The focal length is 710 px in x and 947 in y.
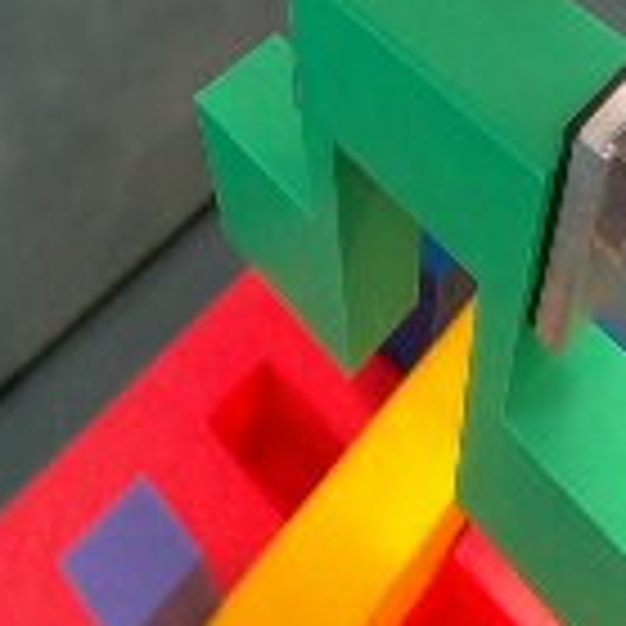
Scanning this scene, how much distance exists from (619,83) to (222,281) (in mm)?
307

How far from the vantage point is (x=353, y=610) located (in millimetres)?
221

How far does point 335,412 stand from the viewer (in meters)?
0.292

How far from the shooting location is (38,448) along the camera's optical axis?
14.20 inches

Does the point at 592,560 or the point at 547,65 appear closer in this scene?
the point at 547,65

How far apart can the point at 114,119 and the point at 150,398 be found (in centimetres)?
14.8

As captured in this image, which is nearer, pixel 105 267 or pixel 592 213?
pixel 592 213

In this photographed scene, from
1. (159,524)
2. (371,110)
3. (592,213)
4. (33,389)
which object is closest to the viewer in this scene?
(592,213)

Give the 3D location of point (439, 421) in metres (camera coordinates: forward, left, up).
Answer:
(0.253, -0.046, -0.029)

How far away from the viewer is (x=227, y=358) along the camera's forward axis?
30.9 centimetres

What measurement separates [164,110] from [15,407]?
143mm

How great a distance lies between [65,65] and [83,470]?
0.177 m

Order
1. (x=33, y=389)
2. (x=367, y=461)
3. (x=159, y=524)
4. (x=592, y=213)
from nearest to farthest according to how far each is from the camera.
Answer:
(x=592, y=213)
(x=159, y=524)
(x=367, y=461)
(x=33, y=389)

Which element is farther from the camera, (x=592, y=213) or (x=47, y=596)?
(x=47, y=596)

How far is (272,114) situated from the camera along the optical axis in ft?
0.666

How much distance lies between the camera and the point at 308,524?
237 millimetres

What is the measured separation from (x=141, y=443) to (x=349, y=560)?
0.338 ft

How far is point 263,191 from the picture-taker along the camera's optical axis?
0.199 m

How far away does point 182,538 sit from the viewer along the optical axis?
8.30 inches

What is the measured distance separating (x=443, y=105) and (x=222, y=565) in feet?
0.591

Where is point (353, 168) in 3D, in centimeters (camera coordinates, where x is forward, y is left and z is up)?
(16.8, -1.0, 2.6)

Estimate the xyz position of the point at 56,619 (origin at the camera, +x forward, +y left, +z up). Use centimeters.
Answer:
(26.0, 9.0, -8.2)

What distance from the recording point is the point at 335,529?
0.772ft
